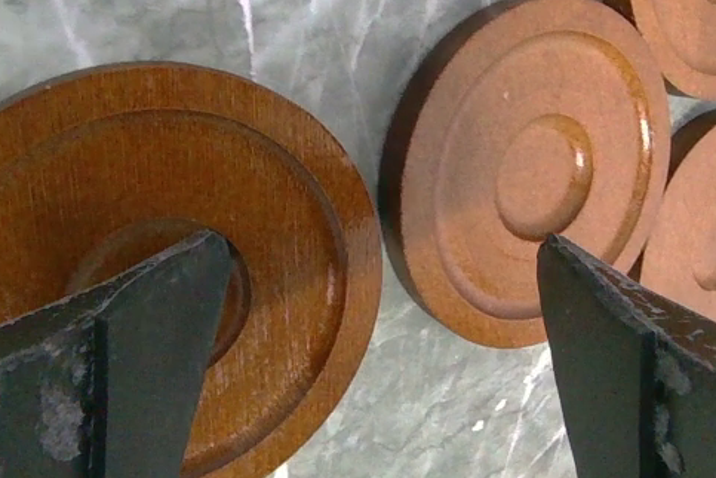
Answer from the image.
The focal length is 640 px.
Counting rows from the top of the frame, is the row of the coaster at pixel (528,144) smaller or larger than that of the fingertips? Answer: smaller
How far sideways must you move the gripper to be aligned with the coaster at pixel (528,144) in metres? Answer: right 0.044 m
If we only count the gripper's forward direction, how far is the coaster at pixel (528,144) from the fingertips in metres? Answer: 0.048 m
